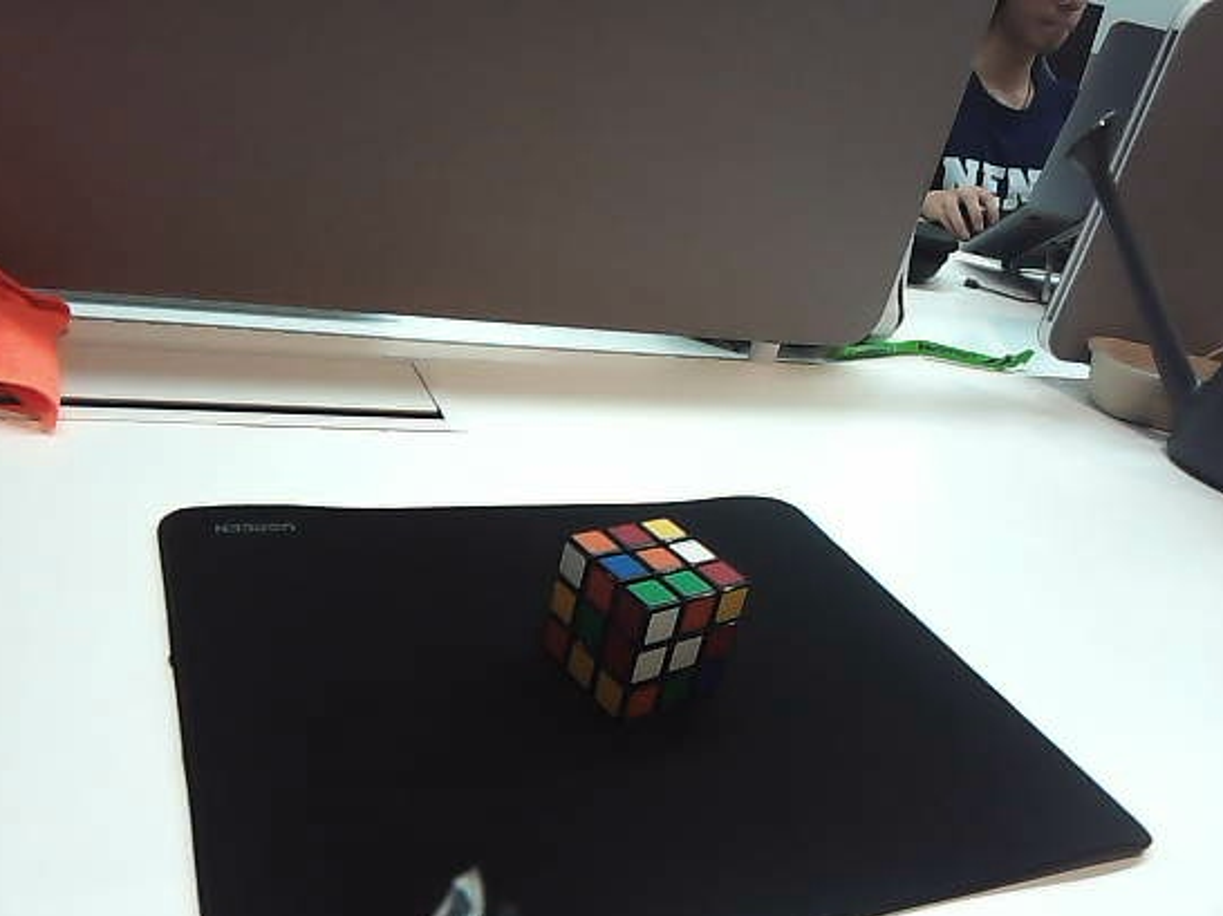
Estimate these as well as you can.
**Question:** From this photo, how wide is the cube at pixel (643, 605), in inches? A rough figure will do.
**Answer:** 3

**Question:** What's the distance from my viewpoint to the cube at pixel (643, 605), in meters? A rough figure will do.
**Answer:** 0.39

